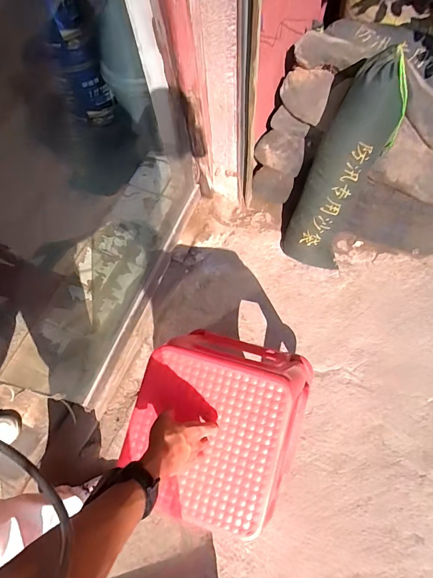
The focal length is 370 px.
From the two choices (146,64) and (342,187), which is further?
(342,187)

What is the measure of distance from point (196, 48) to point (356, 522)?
1265mm

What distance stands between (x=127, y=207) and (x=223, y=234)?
37.1 cm

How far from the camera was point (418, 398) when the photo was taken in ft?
3.625

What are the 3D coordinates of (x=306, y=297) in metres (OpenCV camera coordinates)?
(0.299, 0.028, 1.229)

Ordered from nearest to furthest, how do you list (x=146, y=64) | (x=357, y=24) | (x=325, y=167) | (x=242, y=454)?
(x=242, y=454)
(x=146, y=64)
(x=325, y=167)
(x=357, y=24)

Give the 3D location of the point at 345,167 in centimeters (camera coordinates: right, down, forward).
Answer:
(36.0, -34.0, 103.7)

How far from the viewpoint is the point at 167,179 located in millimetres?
1354

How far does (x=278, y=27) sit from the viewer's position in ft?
3.291

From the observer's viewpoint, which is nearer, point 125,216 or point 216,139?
point 216,139

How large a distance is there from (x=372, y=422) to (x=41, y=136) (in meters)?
1.553

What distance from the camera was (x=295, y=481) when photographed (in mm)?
1036

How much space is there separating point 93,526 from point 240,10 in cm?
92.1

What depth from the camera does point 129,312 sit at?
111.2cm

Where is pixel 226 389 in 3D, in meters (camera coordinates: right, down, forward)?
(0.018, 0.171, 0.629)

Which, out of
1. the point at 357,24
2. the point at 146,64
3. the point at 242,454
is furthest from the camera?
the point at 357,24

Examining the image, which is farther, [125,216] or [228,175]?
[125,216]

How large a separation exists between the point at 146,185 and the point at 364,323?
0.905 m

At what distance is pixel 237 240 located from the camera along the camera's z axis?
51.08 inches

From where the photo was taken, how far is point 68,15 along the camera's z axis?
1129mm

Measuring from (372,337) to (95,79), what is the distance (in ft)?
4.232

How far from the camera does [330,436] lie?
3.528 feet

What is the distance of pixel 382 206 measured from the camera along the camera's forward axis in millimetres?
1195
